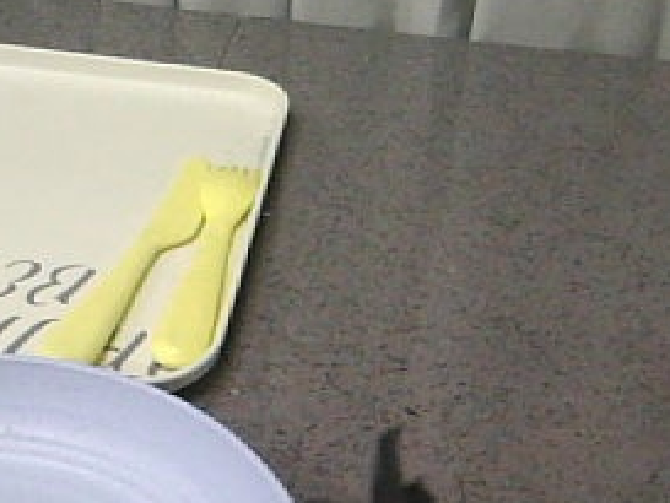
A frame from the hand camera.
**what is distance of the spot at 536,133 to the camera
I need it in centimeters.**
63.8 cm from the camera.

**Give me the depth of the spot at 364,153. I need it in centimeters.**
The camera is 60.5 cm from the spot at 364,153.

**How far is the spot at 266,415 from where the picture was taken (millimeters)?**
436 mm.

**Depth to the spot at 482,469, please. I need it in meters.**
Roughly 0.420 m from the viewpoint.

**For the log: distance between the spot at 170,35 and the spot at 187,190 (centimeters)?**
Looks like 18.9 cm.

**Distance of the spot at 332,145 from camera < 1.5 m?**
Yes

